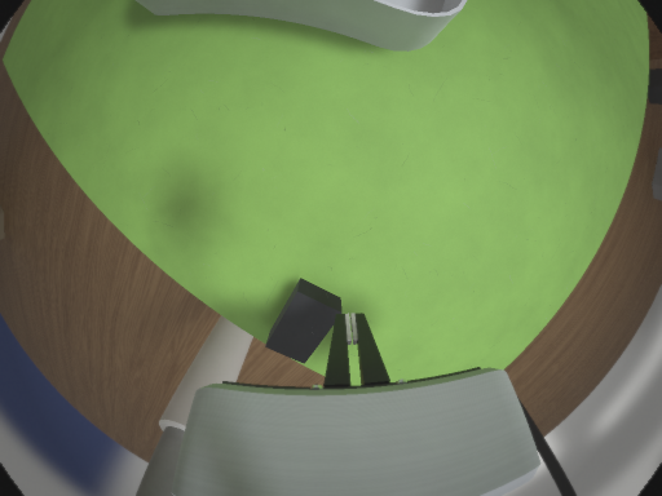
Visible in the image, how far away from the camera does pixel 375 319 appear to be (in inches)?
7.45

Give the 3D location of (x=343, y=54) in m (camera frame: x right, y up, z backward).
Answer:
(0.008, 0.128, -0.127)

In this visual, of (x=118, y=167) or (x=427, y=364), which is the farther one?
(x=427, y=364)

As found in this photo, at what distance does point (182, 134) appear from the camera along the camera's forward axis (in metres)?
0.141

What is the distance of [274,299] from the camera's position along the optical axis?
7.16 inches

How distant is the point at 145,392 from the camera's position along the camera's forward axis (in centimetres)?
112.2

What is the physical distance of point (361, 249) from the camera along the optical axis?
17.0 cm

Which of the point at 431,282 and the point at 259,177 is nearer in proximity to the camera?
the point at 259,177

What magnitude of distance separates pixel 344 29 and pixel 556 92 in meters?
0.202

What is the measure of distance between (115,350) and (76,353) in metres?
0.740

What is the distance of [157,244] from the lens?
16.6 centimetres

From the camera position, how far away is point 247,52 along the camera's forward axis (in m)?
0.124

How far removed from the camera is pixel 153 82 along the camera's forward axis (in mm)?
124

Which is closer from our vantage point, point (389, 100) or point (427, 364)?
point (389, 100)

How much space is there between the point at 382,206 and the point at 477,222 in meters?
0.079

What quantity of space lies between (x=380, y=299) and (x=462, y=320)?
8.5 centimetres

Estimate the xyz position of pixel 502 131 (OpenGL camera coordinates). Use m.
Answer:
(0.132, 0.090, -0.142)
